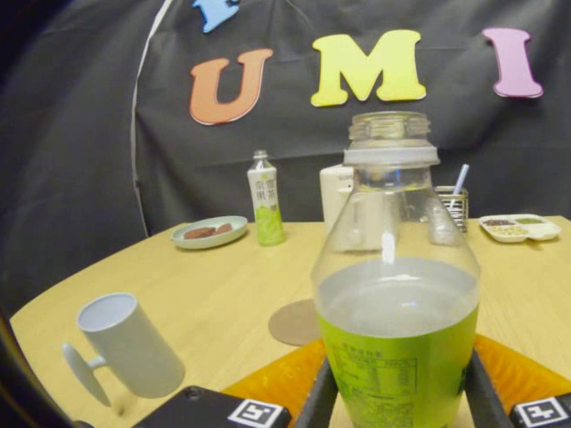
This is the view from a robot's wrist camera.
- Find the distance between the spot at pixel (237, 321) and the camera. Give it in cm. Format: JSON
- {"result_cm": 30.6}
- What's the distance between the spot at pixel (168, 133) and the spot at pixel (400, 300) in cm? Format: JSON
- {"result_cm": 108.0}
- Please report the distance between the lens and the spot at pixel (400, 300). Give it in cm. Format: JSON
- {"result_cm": 8.1}
